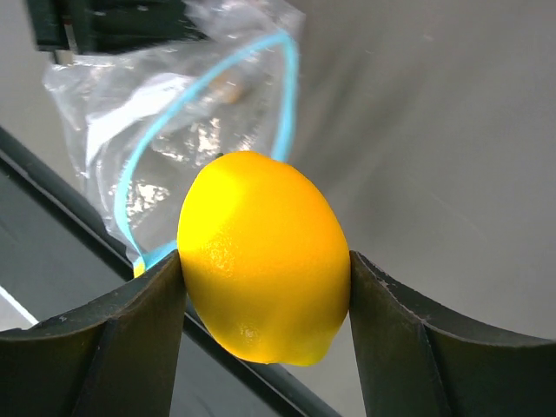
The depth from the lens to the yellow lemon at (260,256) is 116 millimeters.
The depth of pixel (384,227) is 234 millimeters.
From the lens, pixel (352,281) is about 130 millimeters away.
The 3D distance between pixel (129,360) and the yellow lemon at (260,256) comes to 50 millimeters.
